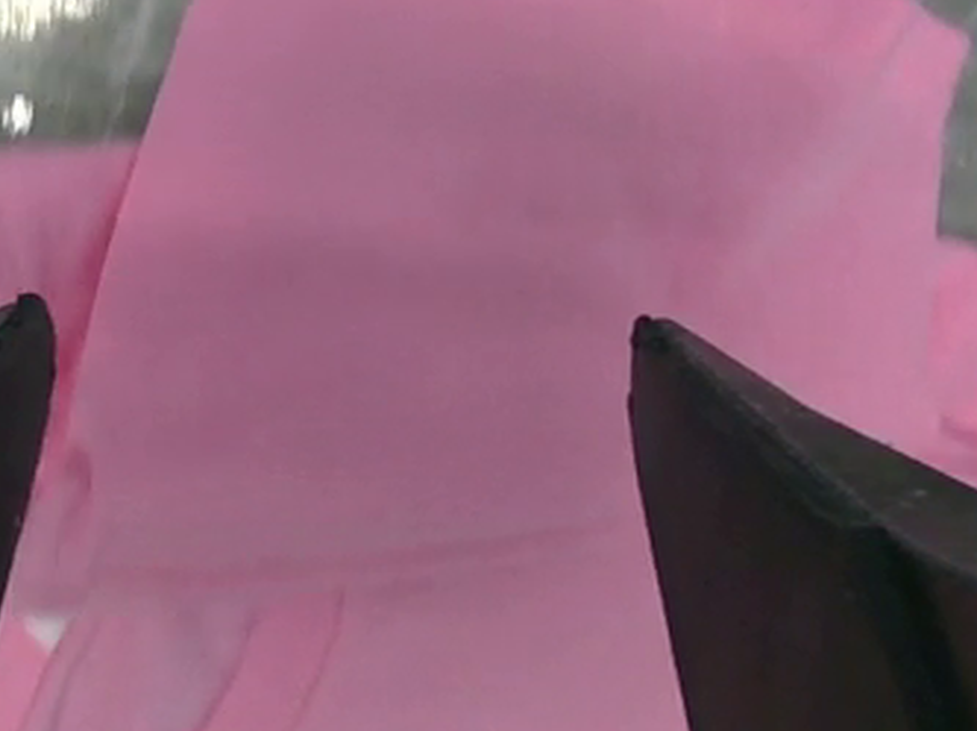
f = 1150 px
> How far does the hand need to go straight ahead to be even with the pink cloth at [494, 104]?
0.10 meters.
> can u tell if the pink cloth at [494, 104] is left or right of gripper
Right.
